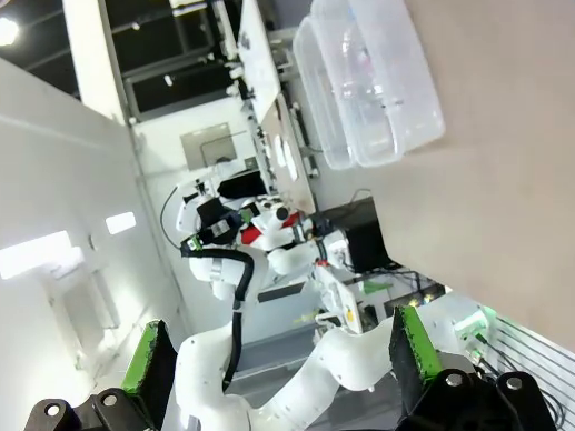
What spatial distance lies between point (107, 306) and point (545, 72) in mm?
3669

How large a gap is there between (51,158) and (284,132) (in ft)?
7.170

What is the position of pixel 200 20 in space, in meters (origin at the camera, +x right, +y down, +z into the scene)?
(-1.106, -2.557, 4.782)

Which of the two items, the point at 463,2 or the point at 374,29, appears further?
the point at 374,29

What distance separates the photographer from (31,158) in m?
2.743

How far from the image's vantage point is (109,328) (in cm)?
326.2

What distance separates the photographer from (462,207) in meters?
0.625

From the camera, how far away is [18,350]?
2.014 meters

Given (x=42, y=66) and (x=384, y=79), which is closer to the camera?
(x=384, y=79)

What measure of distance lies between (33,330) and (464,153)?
269.6 centimetres

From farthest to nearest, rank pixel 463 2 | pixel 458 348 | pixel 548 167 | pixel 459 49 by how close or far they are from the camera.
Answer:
pixel 458 348, pixel 459 49, pixel 463 2, pixel 548 167

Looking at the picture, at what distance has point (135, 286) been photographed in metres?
4.037

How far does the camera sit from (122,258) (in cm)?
396.3

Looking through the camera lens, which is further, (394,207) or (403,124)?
(394,207)

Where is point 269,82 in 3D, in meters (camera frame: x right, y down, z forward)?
(-0.094, -0.734, 2.151)

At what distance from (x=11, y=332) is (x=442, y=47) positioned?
8.578 ft

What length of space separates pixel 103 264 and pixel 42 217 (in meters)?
0.927

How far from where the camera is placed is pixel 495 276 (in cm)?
57.0

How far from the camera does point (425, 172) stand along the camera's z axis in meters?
0.721

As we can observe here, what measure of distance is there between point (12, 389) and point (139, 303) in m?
2.199

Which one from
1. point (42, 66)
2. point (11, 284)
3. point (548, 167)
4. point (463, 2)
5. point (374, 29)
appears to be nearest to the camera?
point (548, 167)

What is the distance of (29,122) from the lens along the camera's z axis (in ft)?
9.140

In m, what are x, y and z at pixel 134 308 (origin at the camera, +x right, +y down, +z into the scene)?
(-1.565, 0.947, 3.858)
